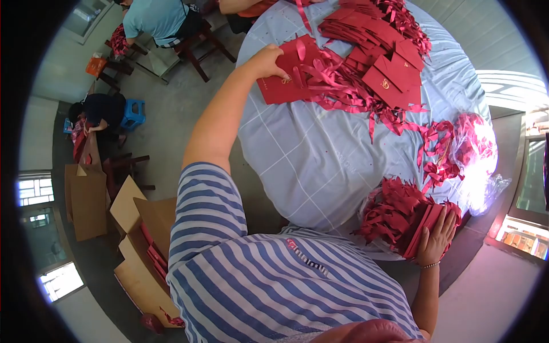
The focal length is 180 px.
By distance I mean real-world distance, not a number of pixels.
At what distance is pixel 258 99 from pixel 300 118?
14.8 centimetres

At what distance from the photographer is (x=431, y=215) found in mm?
304

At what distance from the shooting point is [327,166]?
51.8 centimetres

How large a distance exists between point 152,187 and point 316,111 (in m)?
1.979

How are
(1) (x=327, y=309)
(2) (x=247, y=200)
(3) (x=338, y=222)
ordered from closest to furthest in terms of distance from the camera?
(1) (x=327, y=309) < (3) (x=338, y=222) < (2) (x=247, y=200)

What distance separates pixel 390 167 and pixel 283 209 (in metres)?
0.375

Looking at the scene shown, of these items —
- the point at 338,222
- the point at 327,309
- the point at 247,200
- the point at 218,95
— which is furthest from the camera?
the point at 247,200

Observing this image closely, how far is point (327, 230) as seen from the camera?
1.698ft

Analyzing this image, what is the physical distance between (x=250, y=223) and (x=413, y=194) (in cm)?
172.3

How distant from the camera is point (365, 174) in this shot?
0.518 m

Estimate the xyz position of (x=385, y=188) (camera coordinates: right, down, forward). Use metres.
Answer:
(0.281, 0.049, 0.461)

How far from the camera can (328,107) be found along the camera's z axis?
51.3cm

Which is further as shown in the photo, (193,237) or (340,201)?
(340,201)

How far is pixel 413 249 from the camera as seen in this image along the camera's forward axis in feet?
1.062

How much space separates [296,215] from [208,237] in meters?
0.396

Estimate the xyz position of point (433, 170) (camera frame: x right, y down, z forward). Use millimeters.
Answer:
(547, -6, 505)

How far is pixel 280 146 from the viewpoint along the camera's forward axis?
527 millimetres

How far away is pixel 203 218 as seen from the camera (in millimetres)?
176

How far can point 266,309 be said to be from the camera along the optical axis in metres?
0.125

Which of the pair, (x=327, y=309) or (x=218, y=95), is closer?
(x=327, y=309)

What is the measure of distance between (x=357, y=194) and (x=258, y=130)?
36.3 cm

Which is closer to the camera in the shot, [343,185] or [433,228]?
[433,228]

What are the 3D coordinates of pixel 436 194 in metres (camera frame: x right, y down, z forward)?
(0.580, 0.089, 0.513)
